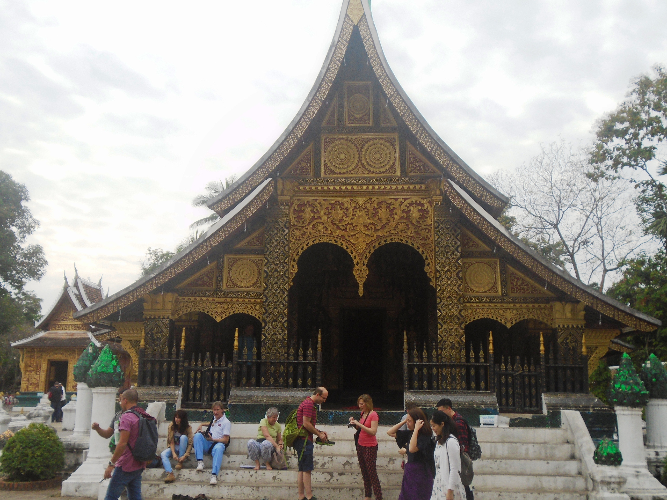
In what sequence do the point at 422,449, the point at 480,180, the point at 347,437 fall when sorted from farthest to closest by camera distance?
the point at 480,180
the point at 347,437
the point at 422,449

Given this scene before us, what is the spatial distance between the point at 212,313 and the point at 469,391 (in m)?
4.17

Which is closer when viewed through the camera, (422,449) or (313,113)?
(422,449)

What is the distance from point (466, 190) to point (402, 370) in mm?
4338

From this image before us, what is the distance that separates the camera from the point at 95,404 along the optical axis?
7266 mm

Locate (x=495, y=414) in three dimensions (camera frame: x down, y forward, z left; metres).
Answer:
(2.32, 8.05, -2.28)

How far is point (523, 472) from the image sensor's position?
266 inches

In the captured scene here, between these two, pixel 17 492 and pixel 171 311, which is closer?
pixel 17 492

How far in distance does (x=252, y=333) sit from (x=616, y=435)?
649cm

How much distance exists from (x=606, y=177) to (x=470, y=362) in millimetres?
13262

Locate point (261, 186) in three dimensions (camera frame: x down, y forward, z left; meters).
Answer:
(-1.02, 9.22, 1.15)

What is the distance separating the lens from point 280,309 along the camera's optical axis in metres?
9.05

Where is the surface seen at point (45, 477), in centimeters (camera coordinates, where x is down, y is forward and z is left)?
(296, 743, 375)

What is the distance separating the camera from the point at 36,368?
25328mm

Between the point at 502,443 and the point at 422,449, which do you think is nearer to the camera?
the point at 422,449

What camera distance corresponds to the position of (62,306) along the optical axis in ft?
84.4

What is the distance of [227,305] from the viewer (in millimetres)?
9266

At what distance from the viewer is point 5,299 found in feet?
98.4

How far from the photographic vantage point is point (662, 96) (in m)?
17.0

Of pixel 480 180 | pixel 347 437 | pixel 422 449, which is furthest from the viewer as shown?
pixel 480 180

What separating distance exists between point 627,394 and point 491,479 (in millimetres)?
1918

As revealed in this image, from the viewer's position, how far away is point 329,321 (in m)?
11.9

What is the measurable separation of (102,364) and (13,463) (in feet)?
5.73
